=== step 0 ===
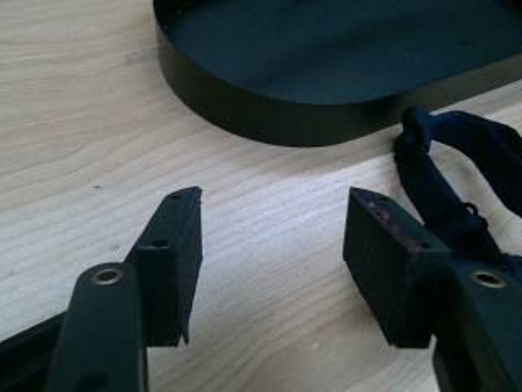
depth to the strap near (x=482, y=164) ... 17.2 centimetres
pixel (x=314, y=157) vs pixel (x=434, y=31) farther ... pixel (x=434, y=31)
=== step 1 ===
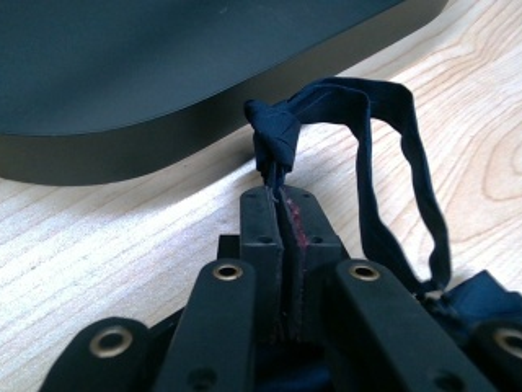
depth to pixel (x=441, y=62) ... 18.1 centimetres
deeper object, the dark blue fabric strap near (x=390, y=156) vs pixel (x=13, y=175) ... the dark blue fabric strap near (x=390, y=156)
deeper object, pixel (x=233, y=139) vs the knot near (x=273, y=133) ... pixel (x=233, y=139)
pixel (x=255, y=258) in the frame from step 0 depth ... 14.6 centimetres
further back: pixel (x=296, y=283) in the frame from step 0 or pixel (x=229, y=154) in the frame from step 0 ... pixel (x=229, y=154) in the frame from step 0
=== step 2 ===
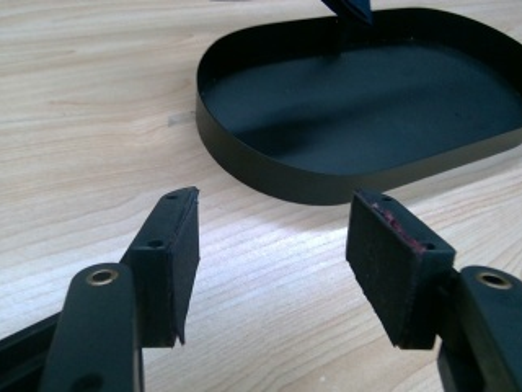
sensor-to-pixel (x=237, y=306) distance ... 17.0 centimetres
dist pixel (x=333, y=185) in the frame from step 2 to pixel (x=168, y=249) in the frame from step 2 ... 14.1 centimetres
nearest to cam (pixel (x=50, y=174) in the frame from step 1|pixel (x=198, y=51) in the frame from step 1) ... pixel (x=50, y=174) in the frame from step 1
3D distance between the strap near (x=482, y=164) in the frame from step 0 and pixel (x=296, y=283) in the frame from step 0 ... 10.6 centimetres
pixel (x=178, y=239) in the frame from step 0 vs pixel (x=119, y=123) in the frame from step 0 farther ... pixel (x=119, y=123) in the frame from step 0
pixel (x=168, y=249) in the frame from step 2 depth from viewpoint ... 7.3 centimetres
